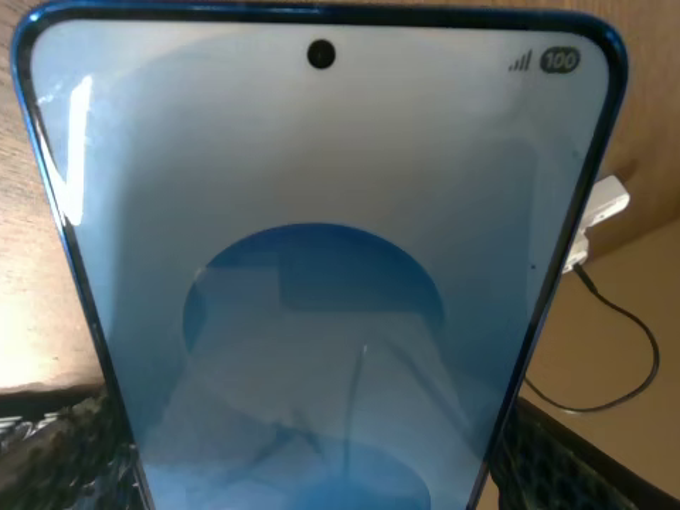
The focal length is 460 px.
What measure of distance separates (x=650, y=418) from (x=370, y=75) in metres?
0.868

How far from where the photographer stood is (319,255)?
0.072m

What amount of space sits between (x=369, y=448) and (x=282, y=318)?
0.037 m

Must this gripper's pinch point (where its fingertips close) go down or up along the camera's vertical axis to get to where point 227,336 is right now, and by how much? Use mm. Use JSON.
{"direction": "up", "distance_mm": 20}

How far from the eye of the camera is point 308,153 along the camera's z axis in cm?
6.3

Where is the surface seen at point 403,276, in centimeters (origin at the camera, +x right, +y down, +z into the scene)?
(1.0, 0.3, 7.4)

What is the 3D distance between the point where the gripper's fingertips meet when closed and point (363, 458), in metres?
0.012

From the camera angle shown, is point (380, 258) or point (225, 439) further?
point (225, 439)

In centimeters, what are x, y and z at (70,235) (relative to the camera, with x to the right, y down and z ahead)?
(-4.1, -0.3, 6.8)

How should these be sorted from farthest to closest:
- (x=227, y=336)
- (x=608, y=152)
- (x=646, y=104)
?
(x=608, y=152), (x=646, y=104), (x=227, y=336)

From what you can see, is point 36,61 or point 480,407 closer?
point 36,61

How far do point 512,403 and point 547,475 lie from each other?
0.013 meters

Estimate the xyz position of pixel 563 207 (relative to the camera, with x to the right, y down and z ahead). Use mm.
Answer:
(33, -7, 68)

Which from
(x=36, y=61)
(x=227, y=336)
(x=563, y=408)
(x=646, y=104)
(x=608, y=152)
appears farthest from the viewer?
(x=563, y=408)

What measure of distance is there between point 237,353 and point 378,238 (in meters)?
0.033

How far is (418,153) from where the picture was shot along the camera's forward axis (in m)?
0.064

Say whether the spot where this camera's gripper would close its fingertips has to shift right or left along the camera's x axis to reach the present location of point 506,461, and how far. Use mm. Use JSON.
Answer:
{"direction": "right", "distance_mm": 39}

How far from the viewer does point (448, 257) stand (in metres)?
0.072

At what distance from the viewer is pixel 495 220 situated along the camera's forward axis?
69 millimetres

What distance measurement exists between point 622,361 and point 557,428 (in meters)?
0.814

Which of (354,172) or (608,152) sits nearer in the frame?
(354,172)

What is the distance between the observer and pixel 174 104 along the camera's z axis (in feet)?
0.195

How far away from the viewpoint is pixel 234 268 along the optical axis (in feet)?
0.237

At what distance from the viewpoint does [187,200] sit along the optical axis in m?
0.066

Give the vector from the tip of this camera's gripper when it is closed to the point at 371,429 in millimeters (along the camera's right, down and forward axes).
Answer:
(11, 1, -4)

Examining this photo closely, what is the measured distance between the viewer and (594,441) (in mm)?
754

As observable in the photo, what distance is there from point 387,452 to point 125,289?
0.060 meters
